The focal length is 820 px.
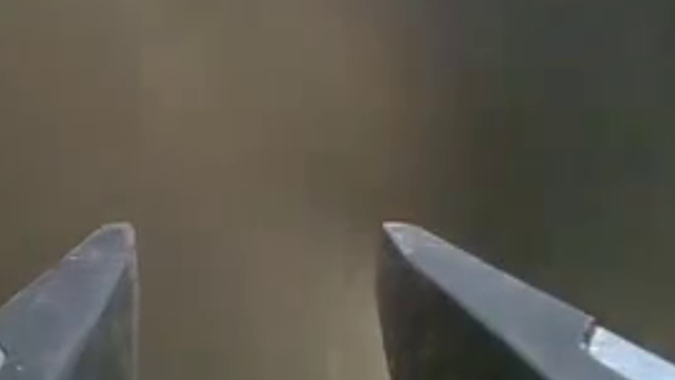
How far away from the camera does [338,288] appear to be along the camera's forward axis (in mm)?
227

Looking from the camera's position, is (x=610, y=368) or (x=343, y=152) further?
(x=343, y=152)

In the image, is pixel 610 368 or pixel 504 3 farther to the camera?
pixel 504 3

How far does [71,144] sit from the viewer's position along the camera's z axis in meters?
0.232

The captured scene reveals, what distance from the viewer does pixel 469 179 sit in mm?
222

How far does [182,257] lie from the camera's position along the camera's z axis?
9.10 inches

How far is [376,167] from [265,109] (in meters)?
0.034

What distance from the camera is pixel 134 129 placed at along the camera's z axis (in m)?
0.230

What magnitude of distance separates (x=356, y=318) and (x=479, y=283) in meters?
0.139

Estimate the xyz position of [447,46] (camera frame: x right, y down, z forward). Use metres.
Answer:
(0.028, -0.038, 0.220)

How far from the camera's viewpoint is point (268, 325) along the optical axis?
0.230 meters

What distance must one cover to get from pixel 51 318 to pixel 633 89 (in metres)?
0.177

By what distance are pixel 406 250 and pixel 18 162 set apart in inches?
6.71

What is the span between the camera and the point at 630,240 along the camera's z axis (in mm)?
219

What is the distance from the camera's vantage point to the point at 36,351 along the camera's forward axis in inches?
2.63

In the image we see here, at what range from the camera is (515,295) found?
8.8 centimetres

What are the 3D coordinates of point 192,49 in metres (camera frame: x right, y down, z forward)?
(-0.041, -0.040, 0.227)

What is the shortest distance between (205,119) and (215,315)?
5.5 cm

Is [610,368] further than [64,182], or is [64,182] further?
[64,182]

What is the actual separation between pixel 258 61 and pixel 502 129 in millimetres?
67

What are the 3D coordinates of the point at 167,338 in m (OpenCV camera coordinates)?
(-0.049, 0.042, 0.233)
